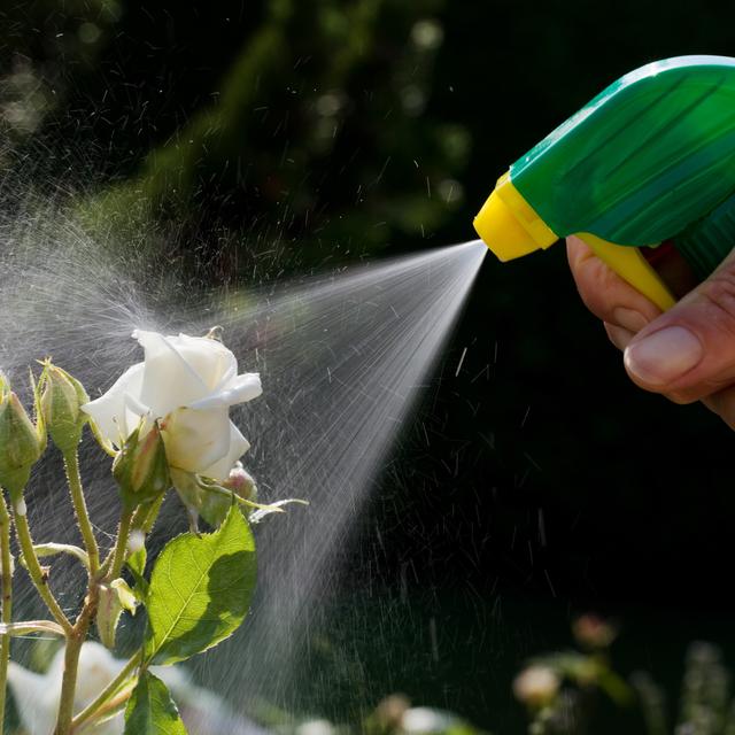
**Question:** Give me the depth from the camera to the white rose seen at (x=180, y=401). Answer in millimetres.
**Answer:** 508 millimetres

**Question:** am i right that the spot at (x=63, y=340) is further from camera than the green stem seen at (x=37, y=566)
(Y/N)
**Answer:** Y

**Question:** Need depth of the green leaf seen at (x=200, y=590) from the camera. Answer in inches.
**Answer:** 19.6 inches

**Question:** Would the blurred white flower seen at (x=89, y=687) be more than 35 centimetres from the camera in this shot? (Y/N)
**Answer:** Y

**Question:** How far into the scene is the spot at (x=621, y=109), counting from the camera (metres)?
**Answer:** 0.674 metres

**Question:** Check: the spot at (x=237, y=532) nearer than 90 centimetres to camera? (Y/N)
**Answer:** Y

